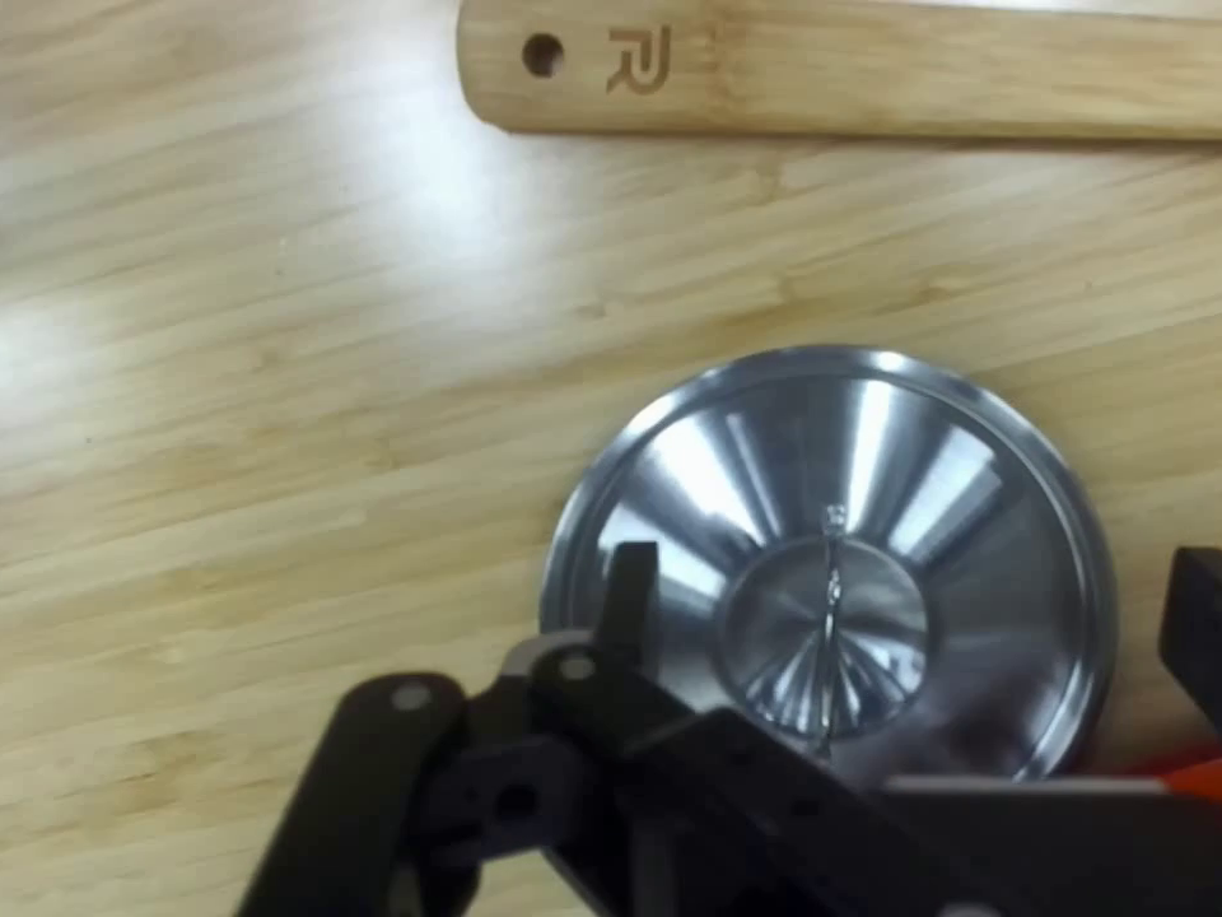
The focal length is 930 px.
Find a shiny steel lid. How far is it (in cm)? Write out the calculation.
Location: (856, 501)
Edges: (614, 440), (1109, 676)
Size in the image = √((1109 − 614)² + (676 − 440)²) = 548 px
Physical size ≈ 12.0 cm
Distance from the camera = focal length × physical size ÷ size in the image = 930 × 12.0 ÷ 548 = 20.4 cm
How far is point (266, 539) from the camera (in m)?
0.210
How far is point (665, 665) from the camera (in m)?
0.207
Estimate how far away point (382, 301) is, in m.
0.197
